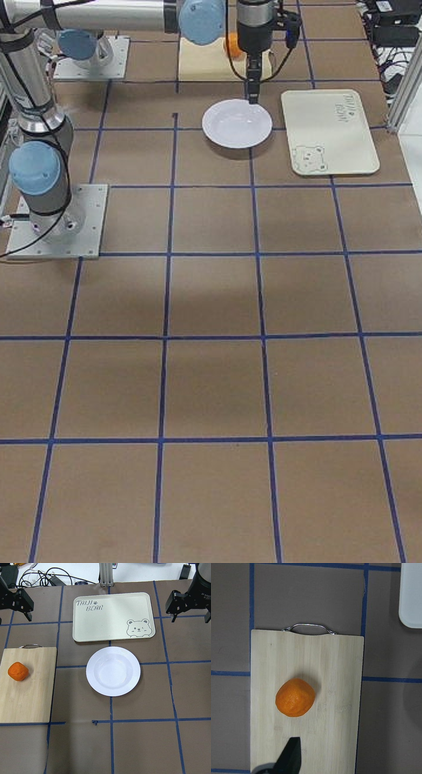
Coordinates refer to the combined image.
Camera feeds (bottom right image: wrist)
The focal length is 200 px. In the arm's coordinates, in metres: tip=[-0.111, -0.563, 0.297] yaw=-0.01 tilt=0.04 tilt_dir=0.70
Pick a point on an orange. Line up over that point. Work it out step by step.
Orange: pixel (295, 697)
Where the gripper would land: (347, 683)
Error right in the picture: about -0.102 m
Error up in the picture: about -0.013 m
Picture right, in the arm's axes = (cos(yaw), sin(yaw)) = (cos(-0.01), sin(-0.01)) = (1.000, -0.010)
Picture up, in the arm's axes = (-sin(yaw), cos(yaw)) = (0.010, 1.000)
Move = error right * picture right + error up * picture up = -0.102 * (1.000, -0.010) + (-0.013) * (0.010, 1.000) = (-0.102, -0.012) m
Target = tip + move = (-0.111, -0.563) + (-0.102, -0.012) = (-0.213, -0.575) m
Distance to move = sqrt((-0.102)^2 + (-0.012)^2) = 0.103 m
Lined up before the move (within 0.02 m)? 0.103 >= 0.02, so no
